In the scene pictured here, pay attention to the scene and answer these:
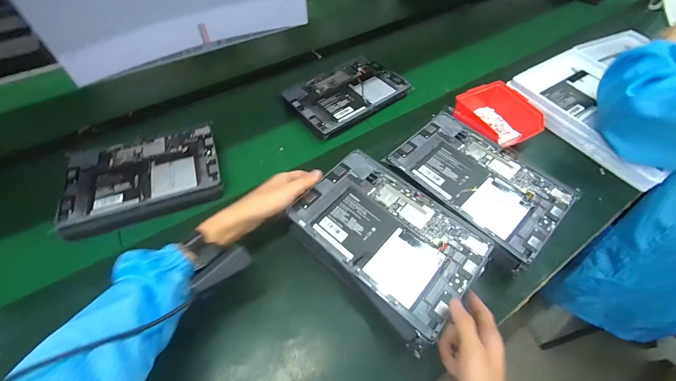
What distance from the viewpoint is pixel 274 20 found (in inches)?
26.48

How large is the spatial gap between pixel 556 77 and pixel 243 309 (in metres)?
0.829

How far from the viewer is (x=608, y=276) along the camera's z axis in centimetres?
68.2

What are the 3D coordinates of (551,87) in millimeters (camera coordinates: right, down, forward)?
(487, -234, 665)

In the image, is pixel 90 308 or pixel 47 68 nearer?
pixel 90 308

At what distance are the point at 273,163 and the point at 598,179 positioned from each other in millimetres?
625

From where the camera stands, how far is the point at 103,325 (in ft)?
0.883

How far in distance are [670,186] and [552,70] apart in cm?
33.8

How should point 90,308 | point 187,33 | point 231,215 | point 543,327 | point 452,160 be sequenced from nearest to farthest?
point 90,308 < point 231,215 < point 452,160 < point 187,33 < point 543,327

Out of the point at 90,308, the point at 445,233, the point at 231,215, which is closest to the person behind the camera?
the point at 90,308

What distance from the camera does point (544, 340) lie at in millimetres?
1052

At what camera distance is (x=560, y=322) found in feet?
3.368

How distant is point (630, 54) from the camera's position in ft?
1.861

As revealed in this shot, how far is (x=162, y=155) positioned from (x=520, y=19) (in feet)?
3.802

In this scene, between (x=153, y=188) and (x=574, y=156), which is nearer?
(x=153, y=188)

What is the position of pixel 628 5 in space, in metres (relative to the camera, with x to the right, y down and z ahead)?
(1.076, -0.684, 1.079)

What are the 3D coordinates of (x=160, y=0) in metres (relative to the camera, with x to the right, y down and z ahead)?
(-0.321, -0.344, 0.527)

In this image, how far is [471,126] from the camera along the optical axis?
1.758 feet

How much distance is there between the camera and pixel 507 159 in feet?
1.635

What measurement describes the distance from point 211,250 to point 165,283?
54 millimetres

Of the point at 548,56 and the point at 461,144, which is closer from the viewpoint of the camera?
the point at 461,144

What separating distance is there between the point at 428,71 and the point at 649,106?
1.436 ft

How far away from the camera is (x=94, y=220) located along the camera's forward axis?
0.471 meters
